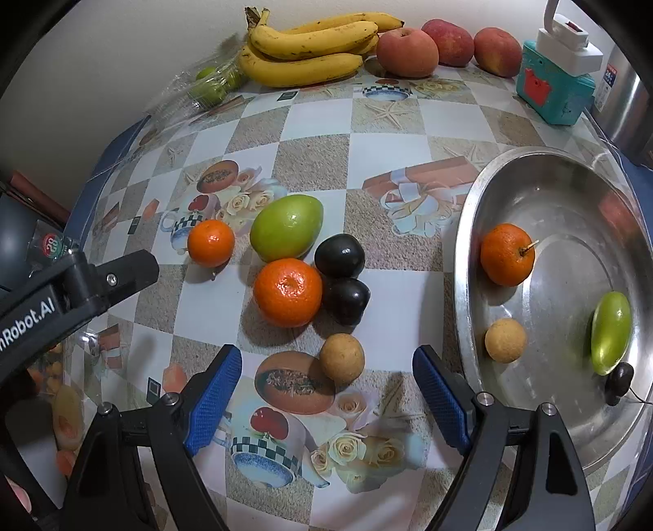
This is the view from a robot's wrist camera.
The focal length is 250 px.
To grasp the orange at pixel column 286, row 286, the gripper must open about 0.04 meters.
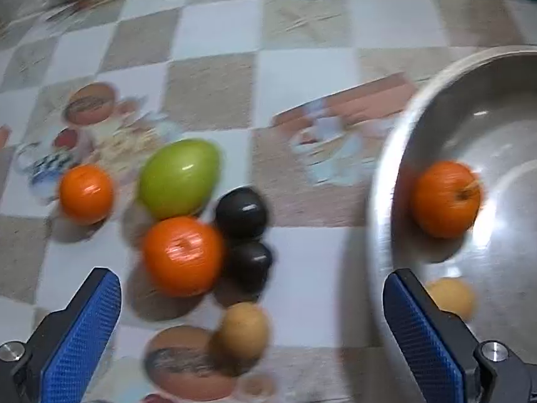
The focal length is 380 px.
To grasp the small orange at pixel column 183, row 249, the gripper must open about 0.04 meters.
